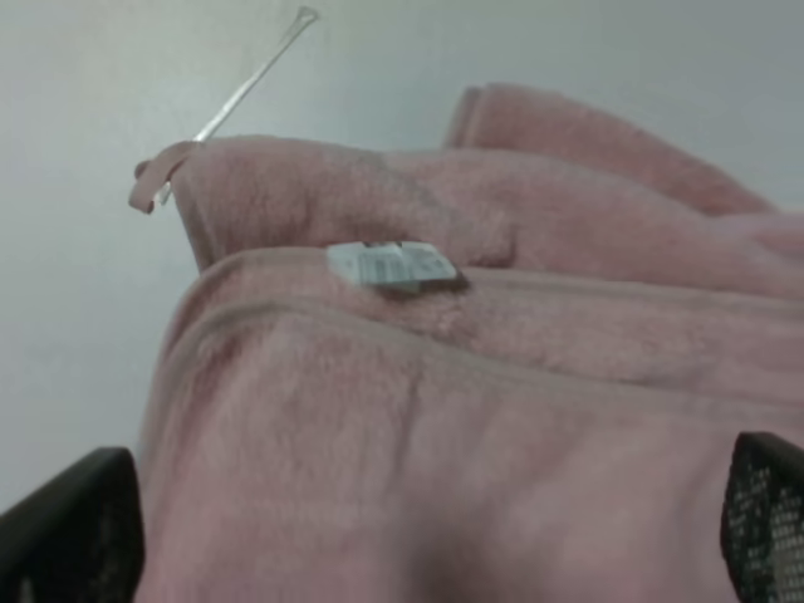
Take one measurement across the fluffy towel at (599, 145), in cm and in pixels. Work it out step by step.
True size: about 9.0 cm
Edge pixels: (457, 108), (736, 181)
Size in pixels = sqrt((736 - 457)^2 + (181 - 108)^2) = 288 px
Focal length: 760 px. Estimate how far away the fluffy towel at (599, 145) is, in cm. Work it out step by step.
Depth = focal length * true size / size in pixels = 760 * 9.0 / 288 = 23.8 cm
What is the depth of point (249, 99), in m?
0.255
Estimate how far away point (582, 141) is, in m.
0.243
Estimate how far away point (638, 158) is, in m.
0.241
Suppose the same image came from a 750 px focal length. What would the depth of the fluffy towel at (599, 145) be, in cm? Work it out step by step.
Depth = focal length * true size / size in pixels = 750 * 9.0 / 288 = 23.4 cm
